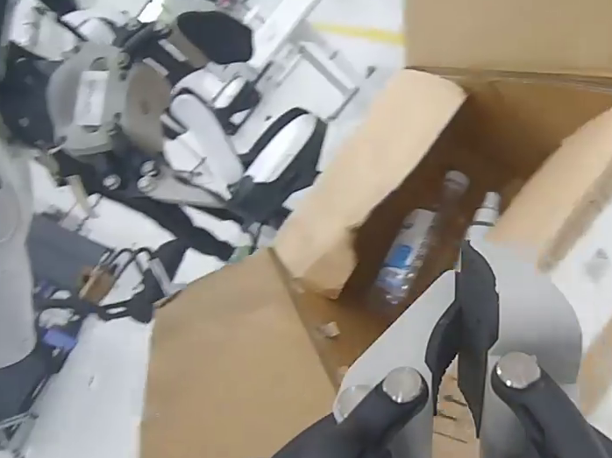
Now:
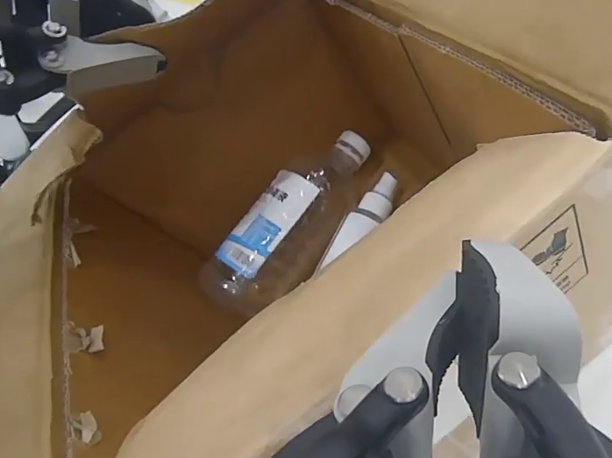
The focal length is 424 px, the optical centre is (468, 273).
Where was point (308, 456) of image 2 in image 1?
on the gripper
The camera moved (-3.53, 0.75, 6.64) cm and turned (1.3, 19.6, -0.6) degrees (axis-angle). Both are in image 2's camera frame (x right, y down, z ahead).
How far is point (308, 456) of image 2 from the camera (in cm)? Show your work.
Same point in image 1: it moves with the camera, so can't triangulate
Estimated depth ~ 7.1 cm
